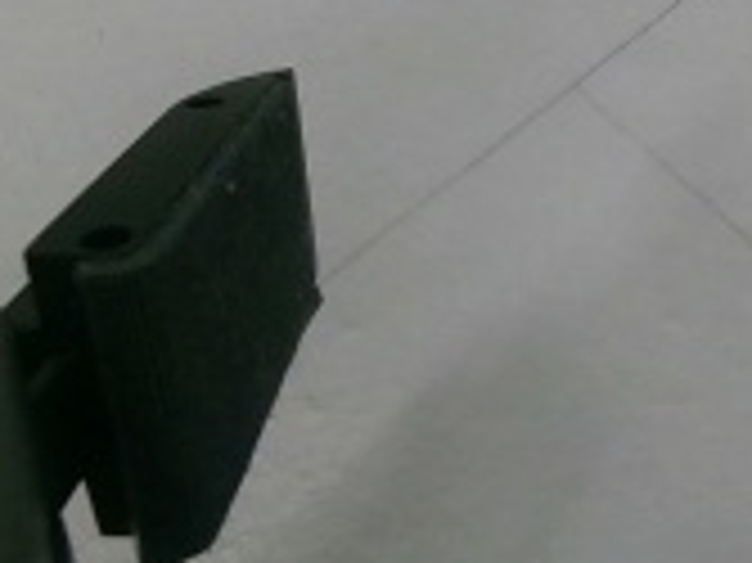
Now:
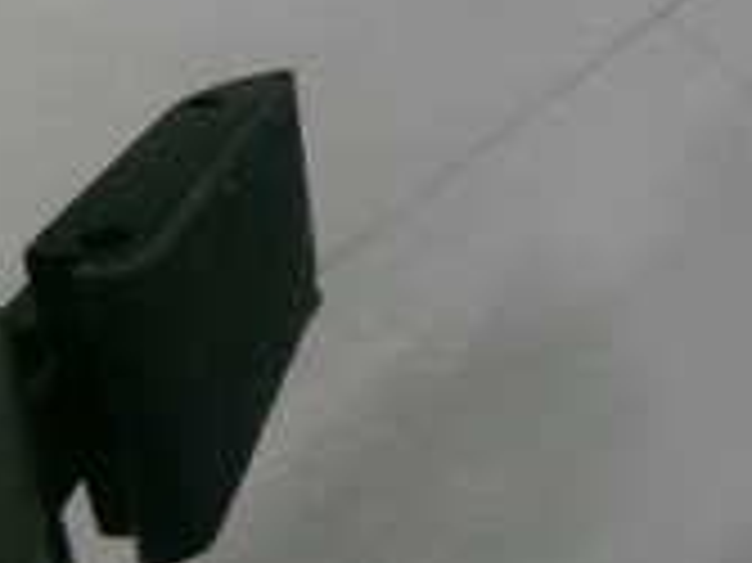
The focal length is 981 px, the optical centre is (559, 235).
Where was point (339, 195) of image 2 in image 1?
hidden
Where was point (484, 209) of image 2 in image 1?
[399, 284]
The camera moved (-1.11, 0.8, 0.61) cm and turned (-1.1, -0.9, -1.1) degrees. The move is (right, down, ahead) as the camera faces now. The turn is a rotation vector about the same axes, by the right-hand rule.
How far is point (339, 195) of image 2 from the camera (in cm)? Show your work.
In image 1: hidden, so can't triangulate
Depth: about 14.4 cm
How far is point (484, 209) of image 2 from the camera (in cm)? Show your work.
In image 1: (399, 284)
Lens distortion: small
Corrected for the turn = (399, 284) rotated by (1.1, 0.9, 1.1) degrees = (414, 262)
Shift in x = 414 - 484 = -70 px
Pixels from centre = 414 - 559 = -145 px
Depth = (focal length * move right - pixels from centre * move ahead) / shift = (981 * (-1.11) - (-145) * 0.61) / (-70) = (-1088.91 - (-88.45)) / (-70) = -1000.46 / (-70) = 14.3 cm
